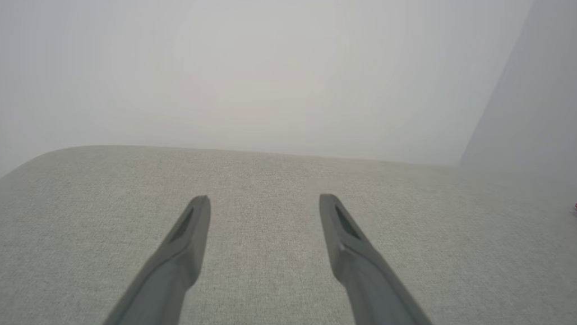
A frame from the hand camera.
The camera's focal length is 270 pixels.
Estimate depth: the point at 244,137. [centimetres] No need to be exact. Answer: Approx. 70 centimetres
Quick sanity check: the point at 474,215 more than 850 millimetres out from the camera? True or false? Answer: False
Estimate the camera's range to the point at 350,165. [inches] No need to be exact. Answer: Approx. 19 inches
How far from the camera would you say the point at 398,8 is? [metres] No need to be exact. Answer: Approx. 0.61 metres
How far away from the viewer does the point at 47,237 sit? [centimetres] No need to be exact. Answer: Approx. 25 centimetres
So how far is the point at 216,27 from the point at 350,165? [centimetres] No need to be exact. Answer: Approx. 40 centimetres
